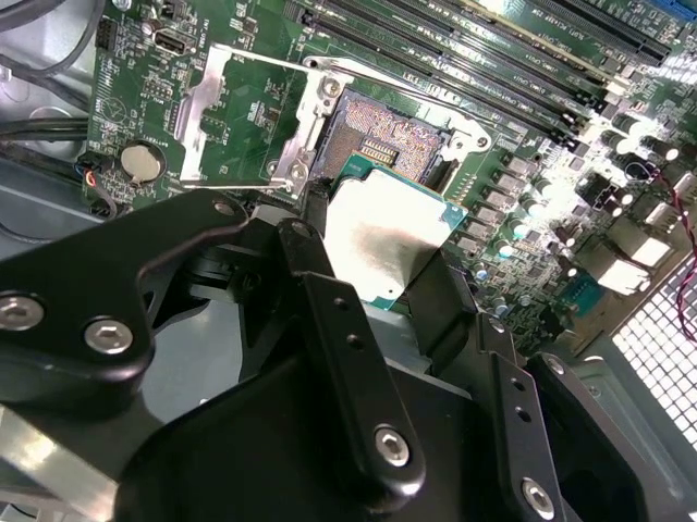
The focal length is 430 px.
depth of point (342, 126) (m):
0.22
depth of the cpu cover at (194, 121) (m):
0.22
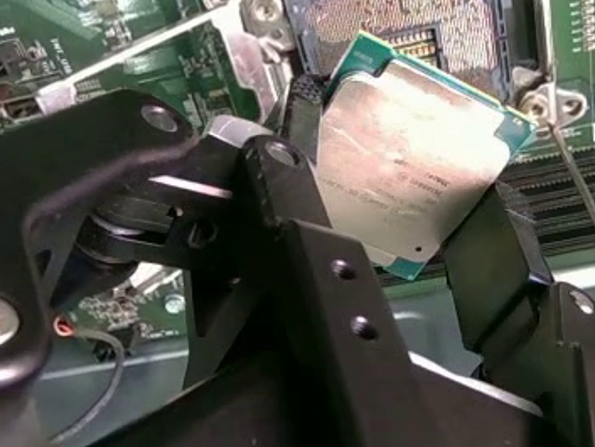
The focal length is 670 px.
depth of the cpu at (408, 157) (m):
0.15
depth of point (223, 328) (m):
0.11
